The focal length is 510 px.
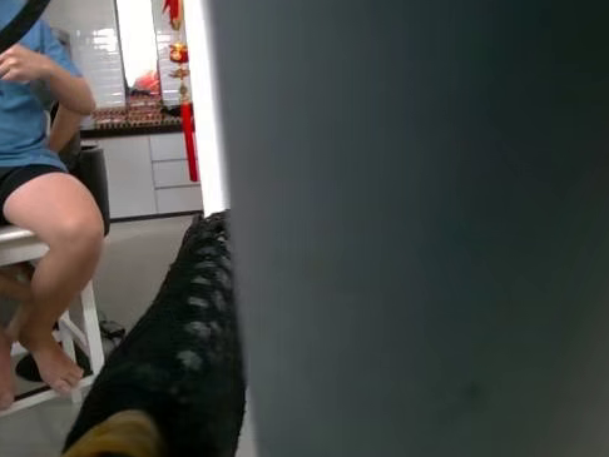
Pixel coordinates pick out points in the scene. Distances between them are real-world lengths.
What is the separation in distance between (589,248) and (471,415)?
0.026 meters

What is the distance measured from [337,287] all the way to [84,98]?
117.2cm

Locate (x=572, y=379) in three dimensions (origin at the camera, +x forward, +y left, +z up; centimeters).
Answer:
(6.3, -3.3, -1.9)

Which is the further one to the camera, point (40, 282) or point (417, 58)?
point (40, 282)

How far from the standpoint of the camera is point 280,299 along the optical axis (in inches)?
2.52

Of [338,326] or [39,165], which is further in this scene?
[39,165]

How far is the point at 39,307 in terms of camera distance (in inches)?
41.38

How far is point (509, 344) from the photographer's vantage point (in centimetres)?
6.1

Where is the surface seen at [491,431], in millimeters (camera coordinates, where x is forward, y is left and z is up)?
(66, -24, -26)

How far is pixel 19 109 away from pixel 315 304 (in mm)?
1142

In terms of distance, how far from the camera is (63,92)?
1.045 metres

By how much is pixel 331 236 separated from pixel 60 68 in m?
1.140

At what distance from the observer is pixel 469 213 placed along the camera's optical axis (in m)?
0.055

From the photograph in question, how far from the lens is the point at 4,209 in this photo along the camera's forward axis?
99.2cm

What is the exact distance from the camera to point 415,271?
2.31 inches

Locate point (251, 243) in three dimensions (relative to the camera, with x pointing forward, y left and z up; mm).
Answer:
(63, 7, -2)

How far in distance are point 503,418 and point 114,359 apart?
0.052 meters

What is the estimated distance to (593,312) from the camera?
2.34 inches

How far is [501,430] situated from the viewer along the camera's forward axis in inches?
2.59

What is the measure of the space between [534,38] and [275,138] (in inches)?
1.14

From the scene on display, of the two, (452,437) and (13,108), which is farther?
(13,108)
